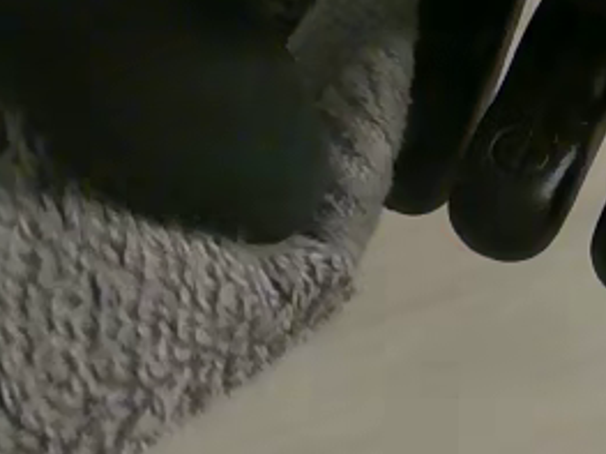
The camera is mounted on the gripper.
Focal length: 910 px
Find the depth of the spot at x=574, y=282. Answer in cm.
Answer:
Depth: 54.5 centimetres.
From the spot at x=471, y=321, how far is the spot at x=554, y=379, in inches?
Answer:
Best guess: 2.5 inches.
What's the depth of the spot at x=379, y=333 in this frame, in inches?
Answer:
The camera is 21.8 inches from the spot at x=379, y=333.
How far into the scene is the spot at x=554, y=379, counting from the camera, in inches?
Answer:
21.4 inches, roughly.
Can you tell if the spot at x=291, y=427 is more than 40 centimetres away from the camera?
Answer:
Yes
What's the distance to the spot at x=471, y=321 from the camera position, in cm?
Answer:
The camera is 55.0 centimetres from the spot at x=471, y=321.
